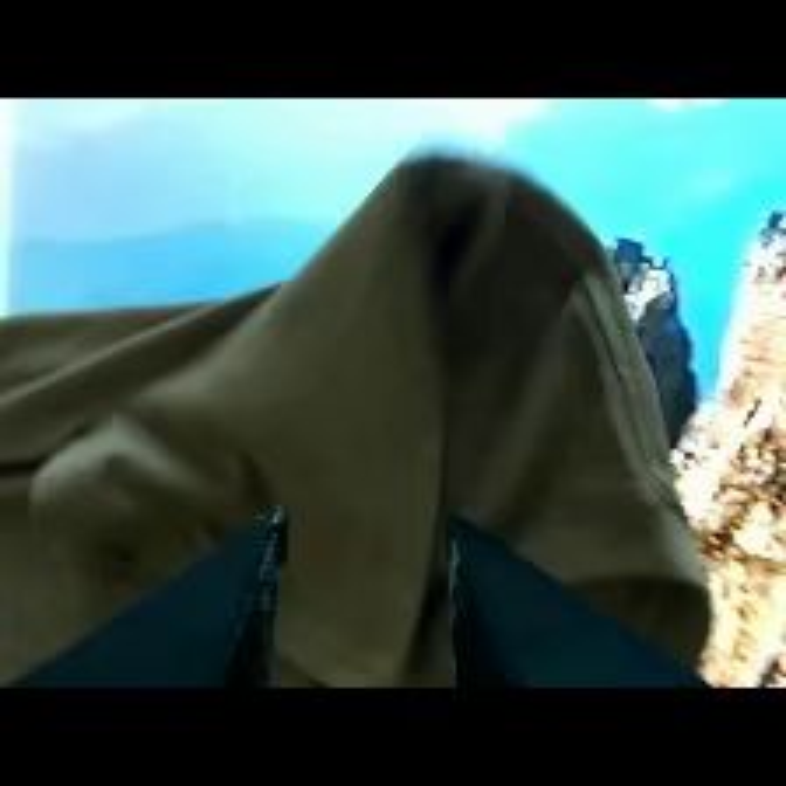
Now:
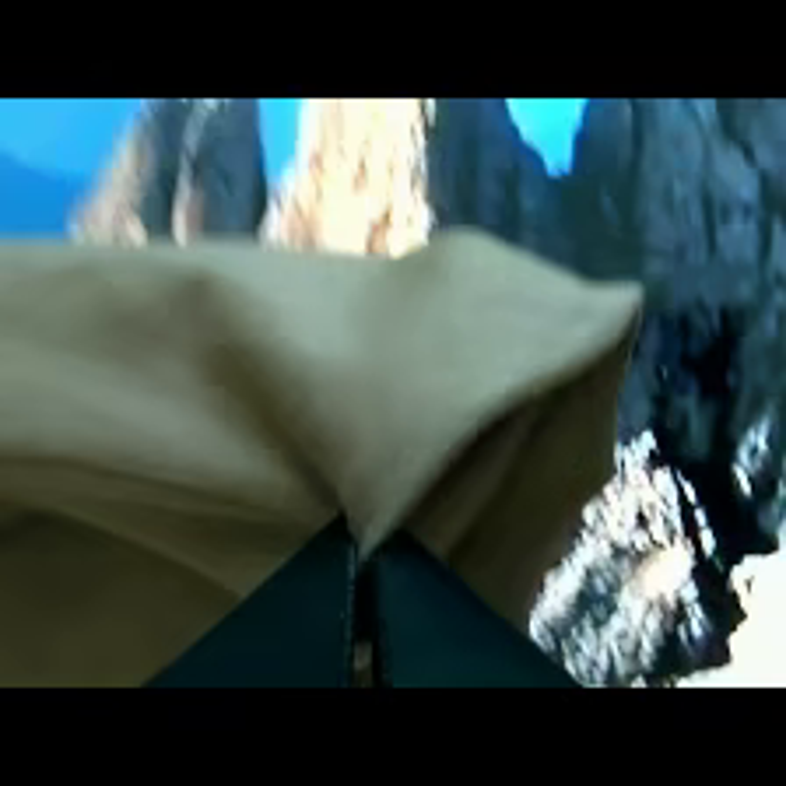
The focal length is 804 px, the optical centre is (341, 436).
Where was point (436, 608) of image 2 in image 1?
on the gripper
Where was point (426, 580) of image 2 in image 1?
on the gripper
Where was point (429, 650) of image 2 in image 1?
on the gripper
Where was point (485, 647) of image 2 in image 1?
on the gripper
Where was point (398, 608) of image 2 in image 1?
on the gripper
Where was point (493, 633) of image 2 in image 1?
on the gripper
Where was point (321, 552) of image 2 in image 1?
on the gripper
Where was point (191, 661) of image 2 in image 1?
on the gripper
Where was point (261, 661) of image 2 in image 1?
on the gripper
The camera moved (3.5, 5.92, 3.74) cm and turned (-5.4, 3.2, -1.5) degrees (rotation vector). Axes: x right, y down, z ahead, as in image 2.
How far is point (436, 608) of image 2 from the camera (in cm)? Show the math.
Same point in image 1: it moves with the camera, so can't triangulate
Depth ≈ 11.9 cm
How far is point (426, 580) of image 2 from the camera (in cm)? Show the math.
Same point in image 1: it moves with the camera, so can't triangulate
Depth ≈ 12.9 cm
